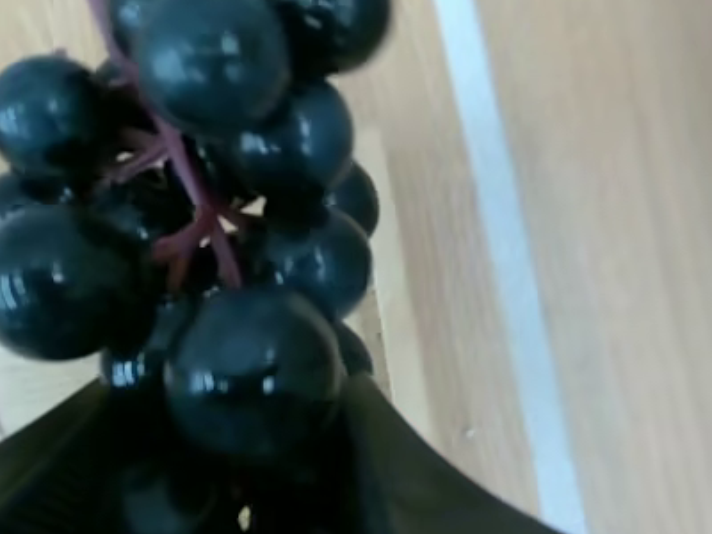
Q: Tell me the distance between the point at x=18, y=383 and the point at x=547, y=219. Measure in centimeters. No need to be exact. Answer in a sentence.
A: They're about 16cm apart.
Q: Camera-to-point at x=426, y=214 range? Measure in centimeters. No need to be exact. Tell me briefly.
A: 21cm or so.
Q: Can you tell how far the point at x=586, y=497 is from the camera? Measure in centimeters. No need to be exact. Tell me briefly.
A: 21cm.
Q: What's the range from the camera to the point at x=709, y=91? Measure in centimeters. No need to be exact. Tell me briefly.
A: Close to 22cm.
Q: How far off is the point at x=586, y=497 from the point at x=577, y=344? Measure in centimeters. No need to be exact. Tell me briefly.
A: Approximately 4cm.
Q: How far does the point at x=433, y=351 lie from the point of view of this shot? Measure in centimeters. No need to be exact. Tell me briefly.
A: Somewhere near 21cm.
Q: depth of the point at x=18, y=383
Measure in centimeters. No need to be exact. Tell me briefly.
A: 20cm from the camera.
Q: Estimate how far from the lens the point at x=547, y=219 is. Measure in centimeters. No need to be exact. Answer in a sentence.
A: The point at x=547, y=219 sits about 22cm away.
